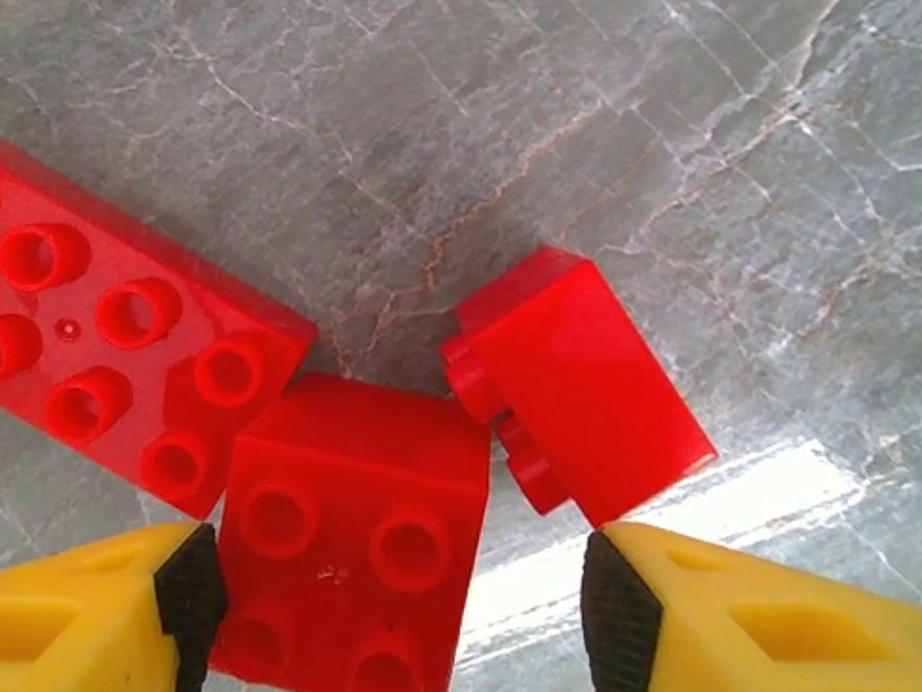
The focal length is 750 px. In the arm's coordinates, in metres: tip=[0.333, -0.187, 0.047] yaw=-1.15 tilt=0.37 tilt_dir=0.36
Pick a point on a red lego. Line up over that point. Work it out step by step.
Red lego: at (358, 481)
Spot straight below the gripper: (399, 556)
Offset right in the picture: about -0.005 m
Offset up in the picture: about 0.010 m
Picture right, in the arm's axes = (cos(yaw), sin(yaw)) = (cos(-1.15), sin(-1.15)) = (0.408, -0.913)
Picture up, in the arm's axes = (-sin(yaw), cos(yaw)) = (0.913, 0.408)
Move = offset right * picture right + offset up * picture up = -0.005 * (0.408, -0.913) + 0.010 * (0.913, 0.408) = (0.007, 0.009) m
New position = tip + move = (0.333, -0.187) + (0.007, 0.009) = (0.340, -0.178) m
Distance to move = sqrt(0.007^2 + 0.009^2) = 0.011 m
Already lined up (within 0.02 m)? 0.011 < 0.02, so yes
